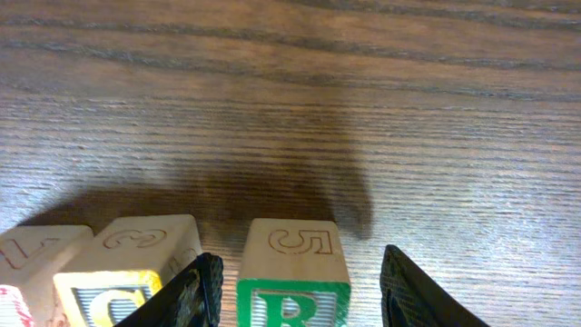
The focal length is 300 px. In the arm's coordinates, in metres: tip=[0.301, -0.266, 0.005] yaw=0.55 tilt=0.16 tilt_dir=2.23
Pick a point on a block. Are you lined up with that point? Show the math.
Block: pixel (293, 287)
Spot straight below the gripper: (287, 268)
Error right in the picture ≈ 0.002 m
Error up in the picture ≈ 0.007 m (measured parallel to the ground, though from here the point appears below the landing spot)
Picture right, in the arm's axes = (cos(yaw), sin(yaw)) = (cos(0.55), sin(0.55)) = (0.853, 0.523)
Picture up, in the arm's axes = (-sin(yaw), cos(yaw)) = (-0.523, 0.853)
Move = error right × picture right + error up × picture up = 0.002 × (0.853, 0.523) + 0.007 × (-0.523, 0.853) = (-0.002, 0.007) m
Target = tip + move = (0.301, -0.266) + (-0.002, 0.007) = (0.299, -0.259) m
Distance to move = √((-0.002)² + 0.007²) = 0.007 m
Lined up (within 0.02 m)? 0.007 < 0.02, so yes
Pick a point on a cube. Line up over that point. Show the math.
Cube: pixel (39, 248)
Spot straight below the gripper: (287, 268)
Error right in the picture ≈ -0.079 m
Error up in the picture ≈ 0.006 m
Picture right, in the arm's axes = (cos(yaw), sin(yaw)) = (cos(0.55), sin(0.55)) = (0.853, 0.523)
Picture up, in the arm's axes = (-sin(yaw), cos(yaw)) = (-0.523, 0.853)
Move = error right × picture right + error up × picture up = -0.079 × (0.853, 0.523) + 0.006 × (-0.523, 0.853) = (-0.071, -0.036) m
Target = tip + move = (0.301, -0.266) + (-0.071, -0.036) = (0.230, -0.302) m
Distance to move = √((-0.071)² + (-0.036)²) = 0.080 m
Already lined up (within 0.02 m)? 0.080 ≥ 0.02, so no
